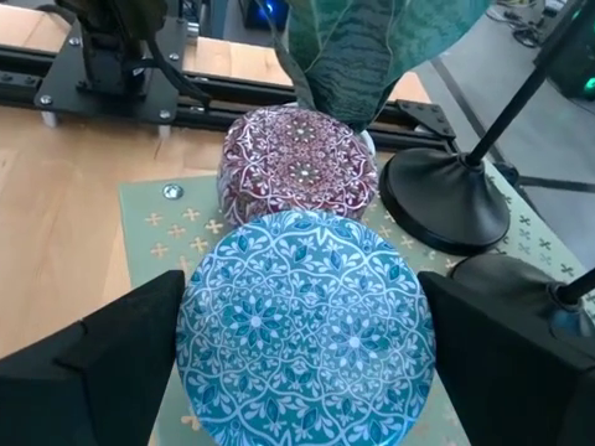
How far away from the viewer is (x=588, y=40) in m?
2.750

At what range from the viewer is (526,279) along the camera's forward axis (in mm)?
170

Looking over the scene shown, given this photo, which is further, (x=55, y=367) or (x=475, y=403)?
(x=475, y=403)

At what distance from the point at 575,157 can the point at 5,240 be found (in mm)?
2776

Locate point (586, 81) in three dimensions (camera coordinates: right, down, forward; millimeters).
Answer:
(1881, -926, 2750)

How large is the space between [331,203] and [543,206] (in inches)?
86.19

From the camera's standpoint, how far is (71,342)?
0.209ft

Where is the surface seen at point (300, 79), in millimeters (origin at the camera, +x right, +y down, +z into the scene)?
(2, -95, 267)

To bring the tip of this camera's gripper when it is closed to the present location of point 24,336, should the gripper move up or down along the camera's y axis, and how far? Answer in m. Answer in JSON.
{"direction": "down", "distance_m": 0.055}

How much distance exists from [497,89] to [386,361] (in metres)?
3.003

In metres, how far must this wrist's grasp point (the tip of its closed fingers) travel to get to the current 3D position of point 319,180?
0.052

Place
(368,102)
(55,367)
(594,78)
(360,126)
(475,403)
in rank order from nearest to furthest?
(55,367) < (475,403) < (368,102) < (360,126) < (594,78)

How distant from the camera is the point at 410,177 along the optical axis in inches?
8.19

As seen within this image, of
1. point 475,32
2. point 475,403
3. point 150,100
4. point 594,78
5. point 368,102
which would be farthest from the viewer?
point 475,32

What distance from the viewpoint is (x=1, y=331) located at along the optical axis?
24.3 cm

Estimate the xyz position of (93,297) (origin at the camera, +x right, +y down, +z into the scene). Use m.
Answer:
(-0.143, 0.053, 0.273)

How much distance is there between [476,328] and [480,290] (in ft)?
0.322

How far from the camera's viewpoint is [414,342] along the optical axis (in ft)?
0.306

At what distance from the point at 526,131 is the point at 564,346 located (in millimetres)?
2729

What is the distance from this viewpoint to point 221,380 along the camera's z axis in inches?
3.45

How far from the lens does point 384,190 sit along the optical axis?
0.682 ft

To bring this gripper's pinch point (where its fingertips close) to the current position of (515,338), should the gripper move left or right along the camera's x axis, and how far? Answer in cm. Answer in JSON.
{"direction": "right", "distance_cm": 3.6}

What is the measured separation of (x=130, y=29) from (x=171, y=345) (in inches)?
12.59

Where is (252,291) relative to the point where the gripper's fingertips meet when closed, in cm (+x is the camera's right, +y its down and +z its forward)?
(-1.3, -0.2, -1.7)

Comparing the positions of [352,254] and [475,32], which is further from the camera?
[475,32]

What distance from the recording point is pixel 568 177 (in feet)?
7.287

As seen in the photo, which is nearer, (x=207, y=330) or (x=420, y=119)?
(x=207, y=330)
